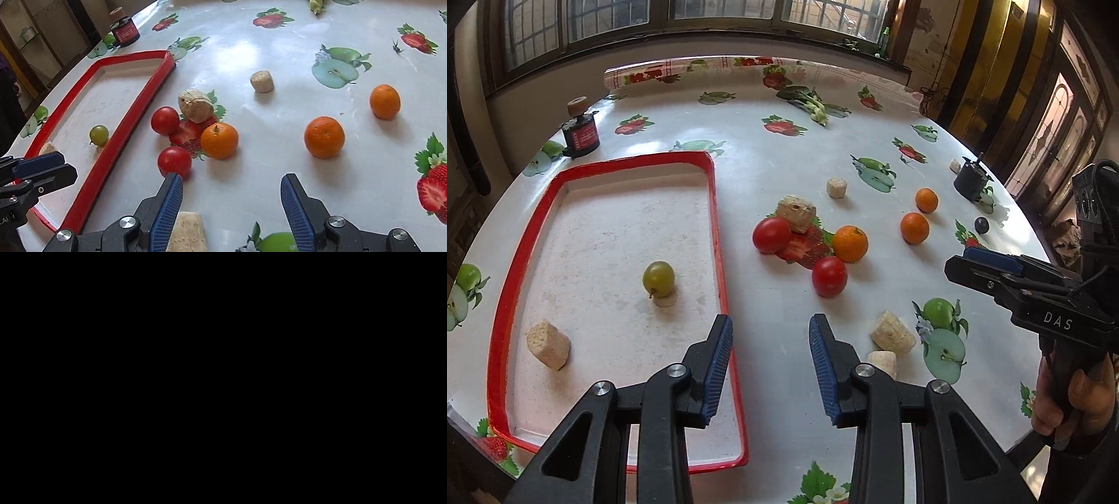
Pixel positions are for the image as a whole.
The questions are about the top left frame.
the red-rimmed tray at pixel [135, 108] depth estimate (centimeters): 27
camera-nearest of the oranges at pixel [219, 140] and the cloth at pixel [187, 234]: cloth
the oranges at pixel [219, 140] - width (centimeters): 4
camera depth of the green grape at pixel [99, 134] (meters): 0.26
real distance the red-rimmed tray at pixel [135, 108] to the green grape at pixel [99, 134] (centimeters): 6
